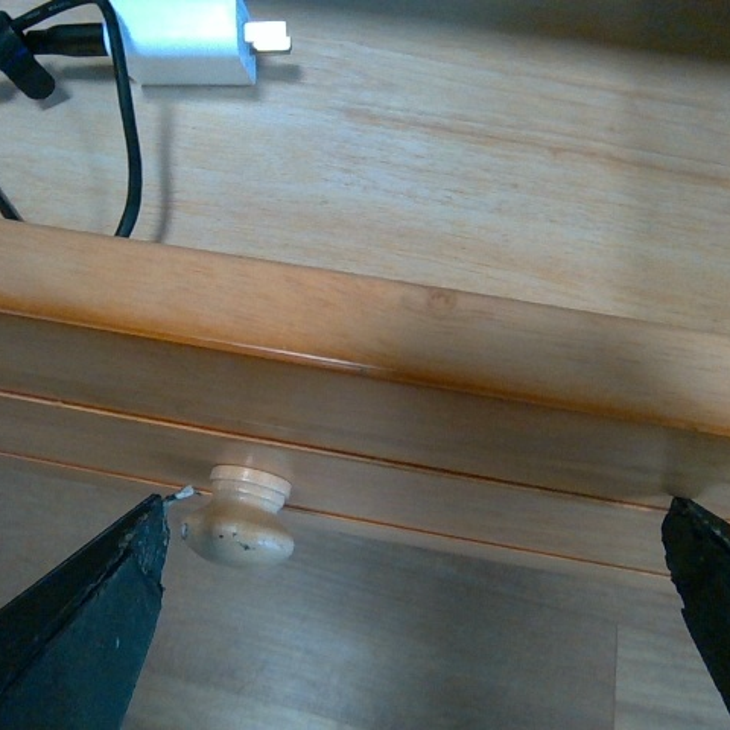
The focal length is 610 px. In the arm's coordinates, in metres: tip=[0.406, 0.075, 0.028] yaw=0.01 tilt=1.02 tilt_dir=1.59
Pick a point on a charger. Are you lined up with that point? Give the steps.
Charger: pixel (181, 37)
Spot straight below the gripper: (373, 654)
Offset right in the image ~ -0.064 m
Offset up in the image ~ 0.156 m
Image right, in the arm's axes = (cos(yaw), sin(yaw)) = (cos(0.01), sin(0.01)) = (1.000, 0.010)
Image up, in the arm's axes = (-sin(yaw), cos(yaw)) = (-0.010, 1.000)
Move = offset right * image right + offset up * image up = -0.064 * (1.000, 0.010) + 0.156 * (-0.010, 1.000) = (-0.066, 0.155) m
Target = tip + move = (0.406, 0.075) + (-0.066, 0.155) = (0.340, 0.230) m
Length of the move = sqrt((-0.066)**2 + 0.155**2) = 0.168 m
Lined up (within 0.02 m)? 0.168 >= 0.02, so no
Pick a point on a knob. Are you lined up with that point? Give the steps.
Knob: pixel (238, 519)
Spot straight below the gripper: (373, 654)
Offset right in the image ~ -0.028 m
Offset up in the image ~ 0.000 m
Image right, in the arm's axes = (cos(yaw), sin(yaw)) = (cos(0.01), sin(0.01)) = (1.000, 0.010)
Image up, in the arm's axes = (-sin(yaw), cos(yaw)) = (-0.010, 1.000)
Move = offset right * image right + offset up * image up = -0.028 * (1.000, 0.010) + 0.000 * (-0.010, 1.000) = (-0.028, 0.000) m
Target = tip + move = (0.406, 0.075) + (-0.028, 0.000) = (0.378, 0.075) m
Length of the move = sqrt((-0.028)**2 + 0.000**2) = 0.028 m
Lined up (within 0.02 m)? 0.028 >= 0.02, so no
